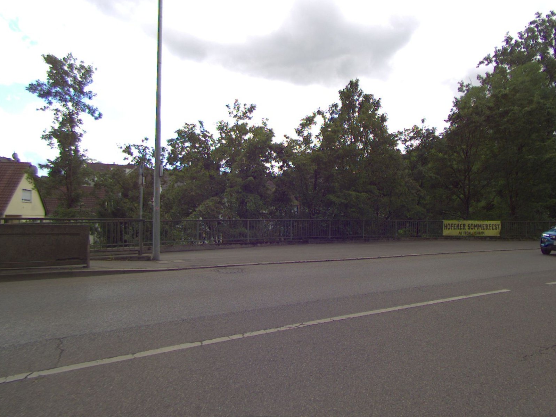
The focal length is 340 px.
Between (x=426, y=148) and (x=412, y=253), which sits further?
(x=426, y=148)

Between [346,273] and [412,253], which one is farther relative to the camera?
[412,253]

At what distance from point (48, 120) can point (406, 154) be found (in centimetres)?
2223

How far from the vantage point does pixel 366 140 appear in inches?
823

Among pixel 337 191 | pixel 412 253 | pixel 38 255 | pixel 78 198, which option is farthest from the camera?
pixel 337 191

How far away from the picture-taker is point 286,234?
20.1m

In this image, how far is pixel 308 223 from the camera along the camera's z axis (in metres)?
20.5

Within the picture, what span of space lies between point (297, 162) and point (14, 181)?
1162 inches

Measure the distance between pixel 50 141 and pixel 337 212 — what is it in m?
14.0

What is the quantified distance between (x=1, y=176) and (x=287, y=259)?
114 feet

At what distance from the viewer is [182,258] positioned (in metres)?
9.93

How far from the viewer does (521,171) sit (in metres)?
26.6

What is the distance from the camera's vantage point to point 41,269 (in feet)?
22.5

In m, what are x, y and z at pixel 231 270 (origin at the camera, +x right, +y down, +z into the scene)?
(-1.12, 1.42, 8.13)

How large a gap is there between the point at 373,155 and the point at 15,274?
20408mm

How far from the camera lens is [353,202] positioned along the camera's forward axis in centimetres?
1987

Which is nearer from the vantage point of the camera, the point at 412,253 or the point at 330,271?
the point at 330,271

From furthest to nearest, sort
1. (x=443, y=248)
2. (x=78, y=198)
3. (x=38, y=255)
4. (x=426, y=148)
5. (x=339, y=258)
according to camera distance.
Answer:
(x=426, y=148)
(x=78, y=198)
(x=443, y=248)
(x=339, y=258)
(x=38, y=255)

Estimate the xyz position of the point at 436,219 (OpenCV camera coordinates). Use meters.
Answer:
(11.57, 0.75, 25.40)

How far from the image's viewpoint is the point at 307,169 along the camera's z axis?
2180cm

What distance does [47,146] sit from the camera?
14.0 meters

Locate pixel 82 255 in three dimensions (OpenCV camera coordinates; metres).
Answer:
(-4.36, 1.01, 7.45)

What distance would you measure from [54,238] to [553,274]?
11.8 meters
